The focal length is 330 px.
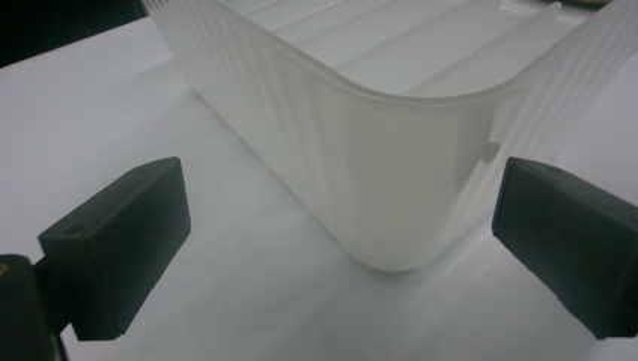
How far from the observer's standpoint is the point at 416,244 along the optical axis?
106 millimetres

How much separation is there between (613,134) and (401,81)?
0.407 feet

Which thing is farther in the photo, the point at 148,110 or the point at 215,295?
the point at 148,110

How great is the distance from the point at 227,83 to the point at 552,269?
13.6 cm

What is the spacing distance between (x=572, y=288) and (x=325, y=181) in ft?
0.221

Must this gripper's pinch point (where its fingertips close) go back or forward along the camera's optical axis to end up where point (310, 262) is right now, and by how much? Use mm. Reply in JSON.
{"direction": "forward", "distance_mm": 32}

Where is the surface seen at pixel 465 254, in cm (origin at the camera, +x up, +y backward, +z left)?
(-3.2, -13.9, -6.2)

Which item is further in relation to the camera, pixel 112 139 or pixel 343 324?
pixel 112 139

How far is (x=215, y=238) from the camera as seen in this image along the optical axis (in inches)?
6.16

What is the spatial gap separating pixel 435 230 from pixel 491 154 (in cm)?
3.8

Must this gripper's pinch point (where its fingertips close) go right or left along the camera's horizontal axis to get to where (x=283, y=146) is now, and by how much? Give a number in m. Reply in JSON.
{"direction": "left", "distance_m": 0.024}

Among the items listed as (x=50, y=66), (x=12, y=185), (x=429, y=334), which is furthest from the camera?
(x=50, y=66)

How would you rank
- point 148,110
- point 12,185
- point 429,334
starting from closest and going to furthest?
point 429,334 < point 12,185 < point 148,110

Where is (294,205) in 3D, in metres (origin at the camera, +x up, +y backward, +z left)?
(-0.012, -0.165, 0.013)

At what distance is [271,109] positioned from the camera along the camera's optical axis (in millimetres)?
114

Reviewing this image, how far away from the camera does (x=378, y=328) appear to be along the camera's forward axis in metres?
0.123

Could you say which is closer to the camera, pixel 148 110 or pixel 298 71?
pixel 298 71

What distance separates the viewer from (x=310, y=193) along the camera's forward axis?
13.0cm

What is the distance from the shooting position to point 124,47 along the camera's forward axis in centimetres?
30.9

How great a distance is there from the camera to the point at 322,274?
0.457ft

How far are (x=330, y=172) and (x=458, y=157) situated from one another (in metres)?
0.037

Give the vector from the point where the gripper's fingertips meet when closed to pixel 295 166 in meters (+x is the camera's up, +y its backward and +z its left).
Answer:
(0.008, -0.016, 0.019)

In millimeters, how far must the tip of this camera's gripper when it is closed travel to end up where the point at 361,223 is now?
14

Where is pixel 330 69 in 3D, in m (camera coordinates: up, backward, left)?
(0.023, -0.068, -0.002)

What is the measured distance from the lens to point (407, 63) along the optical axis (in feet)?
0.760

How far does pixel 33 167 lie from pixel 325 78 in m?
0.228

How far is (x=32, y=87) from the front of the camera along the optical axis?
273mm
